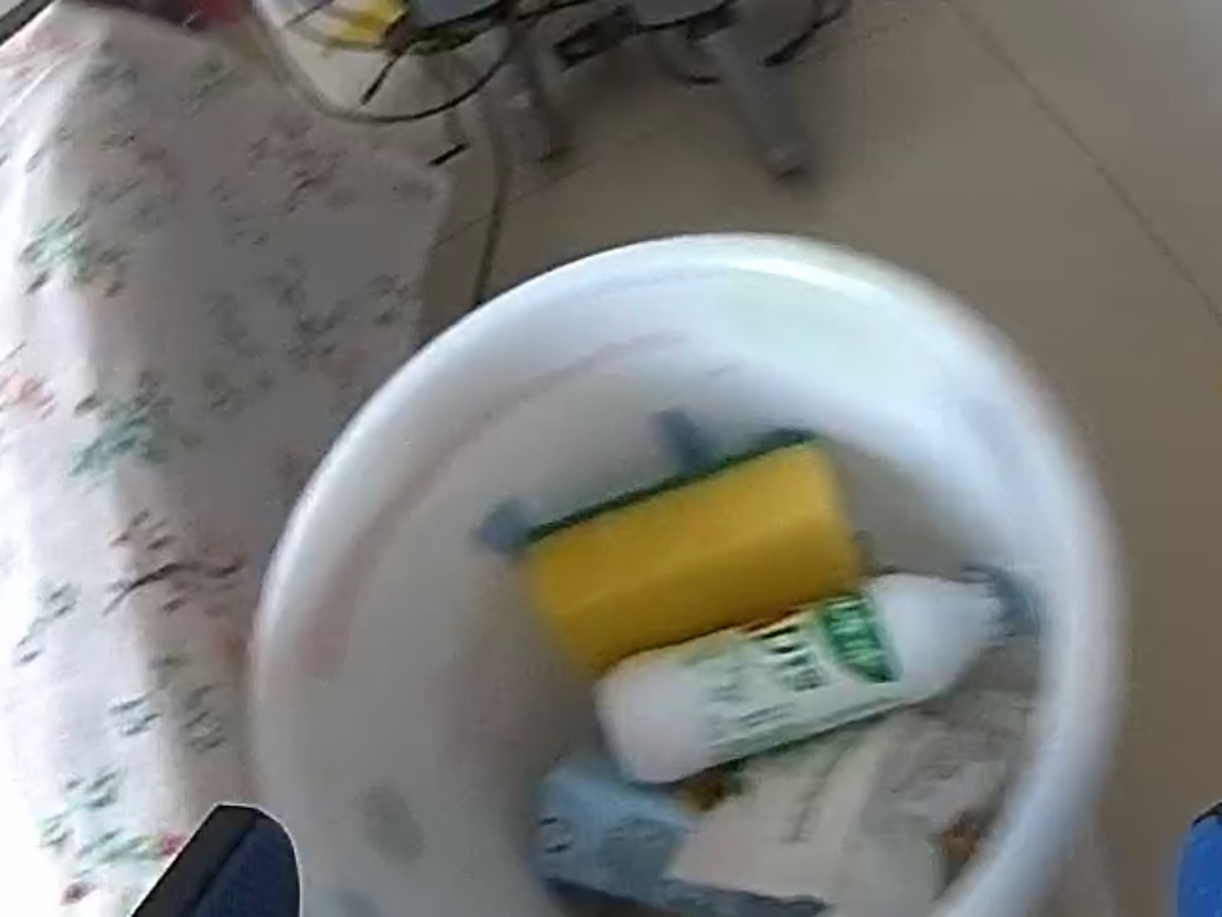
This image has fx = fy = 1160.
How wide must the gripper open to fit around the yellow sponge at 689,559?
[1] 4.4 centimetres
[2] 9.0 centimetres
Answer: 1
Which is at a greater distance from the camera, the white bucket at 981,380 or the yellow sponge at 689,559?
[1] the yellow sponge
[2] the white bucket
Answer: 1
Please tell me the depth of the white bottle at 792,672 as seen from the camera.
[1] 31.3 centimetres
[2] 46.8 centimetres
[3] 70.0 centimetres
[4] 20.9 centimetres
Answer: 1
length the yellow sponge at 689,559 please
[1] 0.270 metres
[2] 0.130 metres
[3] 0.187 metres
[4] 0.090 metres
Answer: 4
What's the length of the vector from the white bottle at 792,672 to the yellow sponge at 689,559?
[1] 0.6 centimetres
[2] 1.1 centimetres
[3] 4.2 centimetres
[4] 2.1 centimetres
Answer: 3
